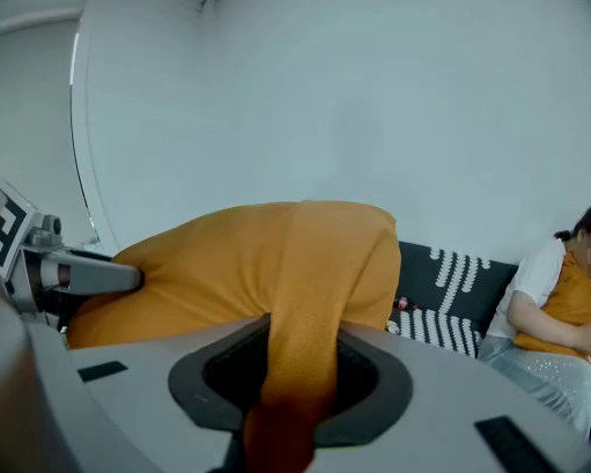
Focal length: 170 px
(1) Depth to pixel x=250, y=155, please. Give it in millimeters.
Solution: 1138 millimeters
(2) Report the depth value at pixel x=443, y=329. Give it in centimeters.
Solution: 62.9 centimeters
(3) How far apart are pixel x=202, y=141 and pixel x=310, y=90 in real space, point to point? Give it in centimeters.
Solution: 95.0 centimeters
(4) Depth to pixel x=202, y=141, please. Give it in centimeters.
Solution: 121.3 centimeters
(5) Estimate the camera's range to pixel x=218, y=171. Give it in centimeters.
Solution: 133.5 centimeters
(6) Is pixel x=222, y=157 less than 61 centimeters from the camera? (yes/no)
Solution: No
